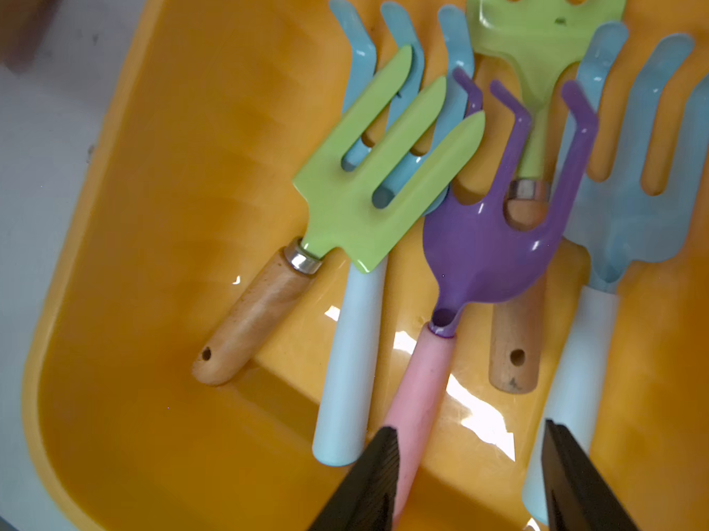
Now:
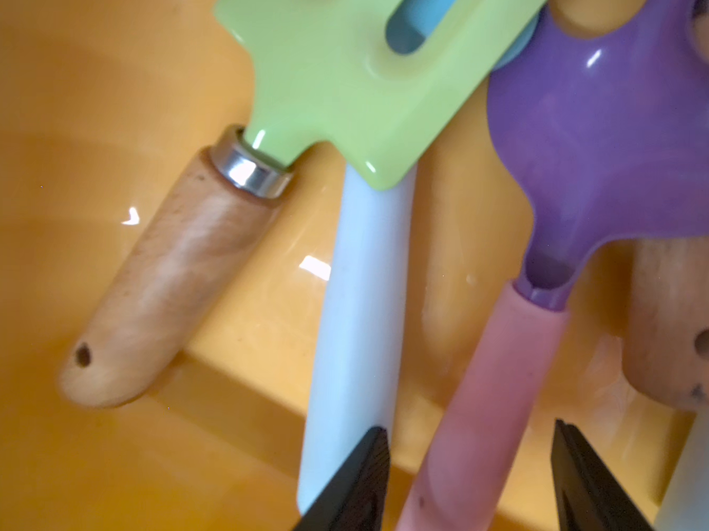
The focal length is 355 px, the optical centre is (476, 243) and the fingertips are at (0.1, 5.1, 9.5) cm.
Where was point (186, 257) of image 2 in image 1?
[266, 303]
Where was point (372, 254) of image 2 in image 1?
[359, 306]
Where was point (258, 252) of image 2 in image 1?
[301, 302]
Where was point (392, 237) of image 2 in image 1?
[369, 297]
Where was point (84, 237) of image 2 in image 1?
[213, 290]
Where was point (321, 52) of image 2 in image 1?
[342, 205]
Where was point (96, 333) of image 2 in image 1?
[214, 342]
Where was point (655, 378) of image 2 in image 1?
[494, 375]
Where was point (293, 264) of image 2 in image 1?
[320, 310]
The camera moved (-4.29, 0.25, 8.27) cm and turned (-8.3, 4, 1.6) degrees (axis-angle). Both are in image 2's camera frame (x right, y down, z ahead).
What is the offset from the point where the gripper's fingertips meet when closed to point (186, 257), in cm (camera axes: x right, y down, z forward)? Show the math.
In image 1: (266, 303)
Lens distortion: small
With the camera's turn undone = (266, 303) rotated by (8.3, -4, -1.6) degrees = (236, 259)
Parallax in x = 236 - 186 = 50 px
Pixels from centre = 236 - 476 = -240 px
Depth = (focal length * move right - pixels from centre * move ahead) / parallax = (355 * (-4.29) - (-240) * 8.27) / 50 = (-1522.95 - (-1984.8)) / 50 = 461.85 / 50 = 9.2 cm
Right of the camera = (x - centre x) * depth / focal length = (186 - 476) * 9.2 / 355 = -7.5 cm
Down from the camera = (y - centre y) * depth / focal length = (257 - 243) * 9.2 / 355 = 0.4 cm
From the fingertips = (right, down, depth) - fingertips = (-7.5, 0.4, 9.2) - (0.1, 5.1, 9.5) = (-7.6, -4.7, -0.3) cm
Would the fingertips close on that exact spot? no
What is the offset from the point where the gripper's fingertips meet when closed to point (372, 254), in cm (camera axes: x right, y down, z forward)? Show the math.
In image 1: (359, 306)
Lens distortion: small
With the camera's turn undone = (359, 306) rotated by (8.3, -4, -1.6) degrees = (334, 258)
Parallax in x = 334 - 372 = -38 px
Pixels from centre = 334 - 476 = -142 px
Depth = (focal length * move right - pixels from centre * move ahead) / parallax = (355 * (-4.29) - (-142) * 8.27) / (-38) = (-1522.95 - (-1174.34)) / (-38) = -348.61 / (-38) = 9.2 cm
Right of the camera = (x - centre x) * depth / focal length = (372 - 476) * 9.2 / 355 = -2.7 cm
Down from the camera = (y - centre y) * depth / focal length = (254 - 243) * 9.2 / 355 = 0.3 cm
From the fingertips = (right, down, depth) - fingertips = (-2.7, 0.3, 9.2) - (0.1, 5.1, 9.5) = (-2.8, -4.8, -0.3) cm
Would the fingertips close on that exact spot? no
